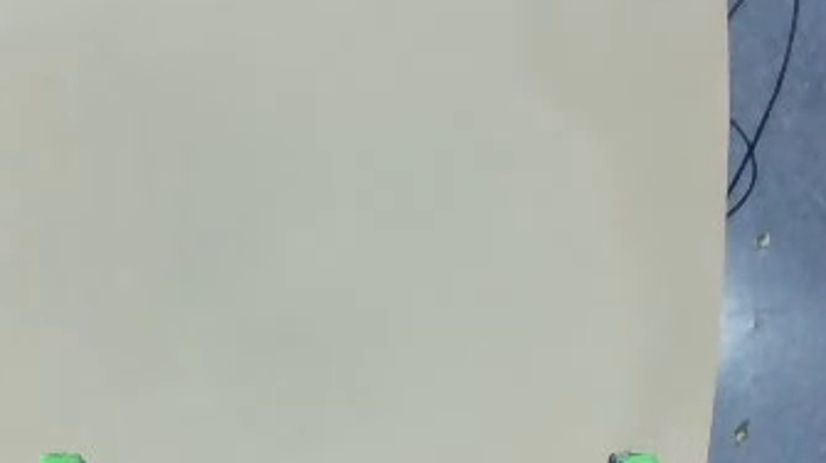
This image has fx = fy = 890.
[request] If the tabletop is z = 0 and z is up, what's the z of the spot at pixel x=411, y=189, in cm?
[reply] 0.0 centimeters.
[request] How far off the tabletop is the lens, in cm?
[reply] 57.3 centimeters.
